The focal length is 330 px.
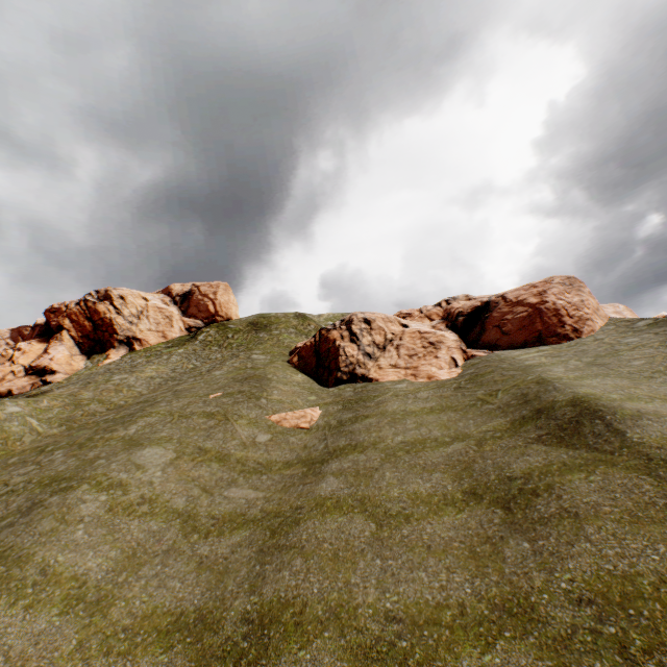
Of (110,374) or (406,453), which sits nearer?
(406,453)

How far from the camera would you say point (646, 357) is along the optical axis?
46.7ft

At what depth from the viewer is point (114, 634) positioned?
23.4ft

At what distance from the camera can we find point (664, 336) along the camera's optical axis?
15.9 m

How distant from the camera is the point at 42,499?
474 inches

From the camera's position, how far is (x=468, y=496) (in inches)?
339

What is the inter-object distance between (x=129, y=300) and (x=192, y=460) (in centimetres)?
4465

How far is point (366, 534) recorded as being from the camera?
26.9ft

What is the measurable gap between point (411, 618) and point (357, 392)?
15.1m

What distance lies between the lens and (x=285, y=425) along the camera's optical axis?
17.5 metres

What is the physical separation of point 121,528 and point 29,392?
36.8 m

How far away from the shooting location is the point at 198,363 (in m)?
37.0

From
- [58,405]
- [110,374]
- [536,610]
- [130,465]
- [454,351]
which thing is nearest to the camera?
[536,610]

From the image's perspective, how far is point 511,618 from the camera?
536 cm

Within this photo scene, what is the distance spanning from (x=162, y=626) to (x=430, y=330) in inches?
906

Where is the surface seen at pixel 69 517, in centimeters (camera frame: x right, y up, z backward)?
(-842, -586, -1063)

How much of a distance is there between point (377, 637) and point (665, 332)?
19.4m

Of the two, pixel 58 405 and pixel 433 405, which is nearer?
pixel 433 405

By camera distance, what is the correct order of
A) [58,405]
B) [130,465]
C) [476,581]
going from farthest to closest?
1. [58,405]
2. [130,465]
3. [476,581]

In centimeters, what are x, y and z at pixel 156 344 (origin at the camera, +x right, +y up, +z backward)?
(-2503, -155, -4725)

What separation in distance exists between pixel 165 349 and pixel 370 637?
44148 millimetres

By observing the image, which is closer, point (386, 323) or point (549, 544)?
point (549, 544)

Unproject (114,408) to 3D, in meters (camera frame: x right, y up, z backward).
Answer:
(-16.53, -5.61, -25.12)
